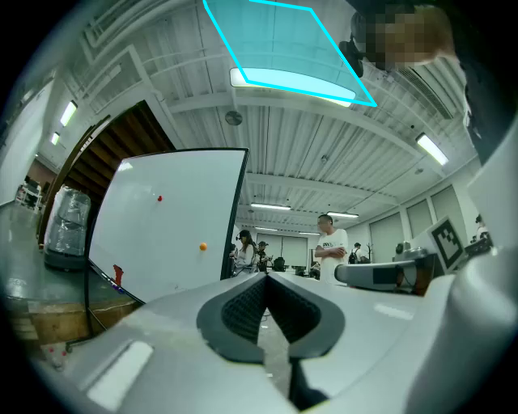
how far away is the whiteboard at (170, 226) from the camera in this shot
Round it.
approx. 0.5 m
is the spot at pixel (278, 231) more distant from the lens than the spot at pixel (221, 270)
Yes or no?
yes
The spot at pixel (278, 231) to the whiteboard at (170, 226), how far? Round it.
approx. 3.9 m
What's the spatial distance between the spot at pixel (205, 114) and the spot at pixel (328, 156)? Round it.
approx. 2.2 m
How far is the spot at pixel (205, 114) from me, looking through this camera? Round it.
approx. 1.5 m
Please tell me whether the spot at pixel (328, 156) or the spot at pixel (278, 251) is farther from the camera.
the spot at pixel (278, 251)
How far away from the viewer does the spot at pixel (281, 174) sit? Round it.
approx. 2.7 m
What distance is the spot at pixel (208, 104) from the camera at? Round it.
approx. 1.2 m
